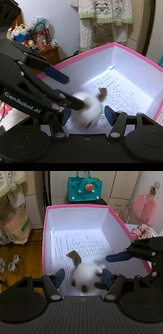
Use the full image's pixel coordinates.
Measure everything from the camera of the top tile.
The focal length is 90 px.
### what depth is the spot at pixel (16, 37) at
Approx. 0.749 meters

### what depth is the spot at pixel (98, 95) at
Approx. 0.268 meters

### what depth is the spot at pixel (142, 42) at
Approx. 0.895 meters

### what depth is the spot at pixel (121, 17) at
Approx. 0.703 meters

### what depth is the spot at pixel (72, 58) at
Approx. 0.213 meters

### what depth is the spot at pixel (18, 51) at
Approx. 0.110 meters

